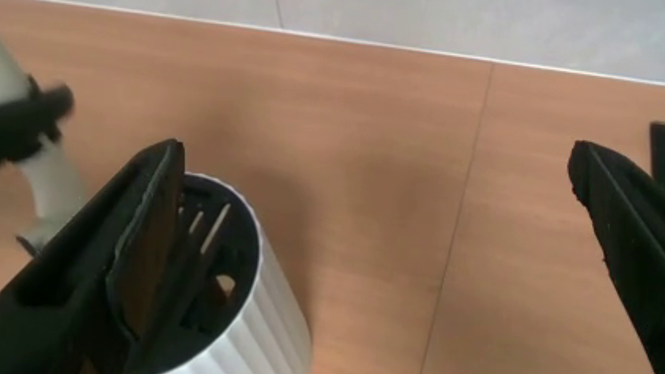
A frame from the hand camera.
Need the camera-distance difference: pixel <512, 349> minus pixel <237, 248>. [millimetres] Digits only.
132

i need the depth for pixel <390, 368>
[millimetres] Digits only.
462

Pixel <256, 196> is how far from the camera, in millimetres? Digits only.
584

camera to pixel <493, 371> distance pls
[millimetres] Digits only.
449

